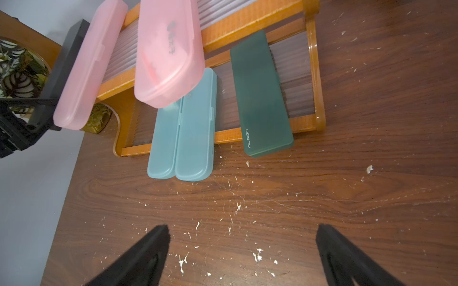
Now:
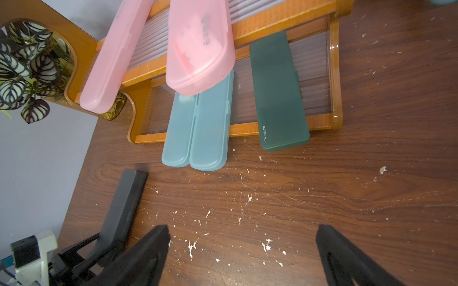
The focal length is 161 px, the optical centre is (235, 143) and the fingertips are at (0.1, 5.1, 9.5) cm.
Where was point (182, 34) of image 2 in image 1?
[149, 44]
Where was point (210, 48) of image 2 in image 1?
[175, 56]
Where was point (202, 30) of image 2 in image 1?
[168, 38]
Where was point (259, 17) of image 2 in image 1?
[227, 21]
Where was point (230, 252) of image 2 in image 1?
[221, 265]
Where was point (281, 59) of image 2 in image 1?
[261, 62]
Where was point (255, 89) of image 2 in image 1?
[237, 94]
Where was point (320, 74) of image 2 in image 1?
[303, 75]
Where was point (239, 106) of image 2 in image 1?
[224, 111]
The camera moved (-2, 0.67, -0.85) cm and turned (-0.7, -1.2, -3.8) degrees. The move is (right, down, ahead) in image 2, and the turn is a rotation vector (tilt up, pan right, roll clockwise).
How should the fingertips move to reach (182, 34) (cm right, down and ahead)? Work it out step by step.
Same point in image 1: (149, 44)
Lens distortion: small
With the camera's turn undone = (149, 44) rotated by (0.7, 1.2, 3.8) degrees = (159, 37)
Parallax in x = 159 - 182 = -23 px
Pixels from centre = 159 - 235 = -76 px
Depth = (focal length * move right - pixels from centre * move ahead) / parallax = (161 * (-2) - (-76) * (-0.85)) / (-23) = (-322 - 64.6) / (-23) = -386.6 / (-23) = 16.8 cm
Right of the camera ~ -5.6 cm
Down from the camera ~ -10.7 cm
Offset = (right, down, depth) - fingertips = (-5.6, -10.7, 16.8) - (0.1, 5.1, 9.5) = (-5.7, -15.8, 7.3) cm
Between the fingers? no
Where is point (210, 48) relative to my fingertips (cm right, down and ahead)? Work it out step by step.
Same point in image 1: (175, 56)
Lens distortion: small
With the camera's turn undone = (175, 56) rotated by (0.7, 1.2, 3.8) degrees = (184, 50)
Parallax in x = 184 - 210 = -26 px
Pixels from centre = 184 - 235 = -51 px
Depth = (focal length * move right - pixels from centre * move ahead) / parallax = (161 * (-2) - (-51) * (-0.85)) / (-26) = (-322 - 43.35) / (-26) = -365.35 / (-26) = 14.1 cm
Right of the camera ~ -2.2 cm
Down from the camera ~ -7.9 cm
Offset = (right, down, depth) - fingertips = (-2.2, -7.9, 14.1) - (0.1, 5.1, 9.5) = (-2.3, -13.0, 4.6) cm
Between the fingers? no
